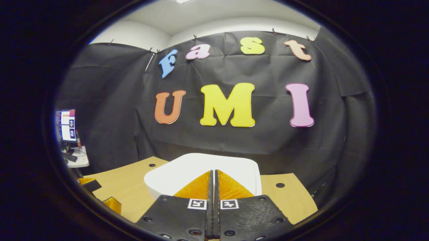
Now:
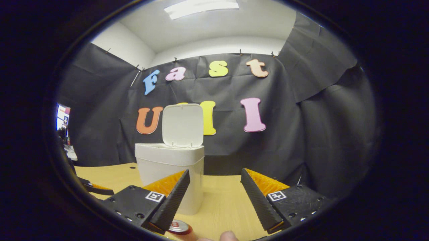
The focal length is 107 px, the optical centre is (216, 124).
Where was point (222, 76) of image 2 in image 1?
[259, 54]
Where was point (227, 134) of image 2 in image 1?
[269, 127]
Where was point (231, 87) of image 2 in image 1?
[271, 67]
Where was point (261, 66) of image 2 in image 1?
[302, 48]
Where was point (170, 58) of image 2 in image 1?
[188, 37]
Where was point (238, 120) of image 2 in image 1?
[283, 110]
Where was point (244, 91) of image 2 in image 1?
[287, 74]
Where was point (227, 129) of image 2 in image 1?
[270, 121]
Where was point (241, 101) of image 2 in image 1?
[286, 87]
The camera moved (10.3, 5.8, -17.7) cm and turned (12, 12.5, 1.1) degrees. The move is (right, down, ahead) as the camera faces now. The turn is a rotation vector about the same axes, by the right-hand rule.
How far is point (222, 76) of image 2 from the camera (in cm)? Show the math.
In image 1: (259, 54)
Lens distortion: too large to triangulate
Depth by eye ≈ 92.9 cm
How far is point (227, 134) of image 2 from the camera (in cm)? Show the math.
In image 1: (269, 127)
Lens distortion: too large to triangulate
Depth by eye ≈ 78.2 cm
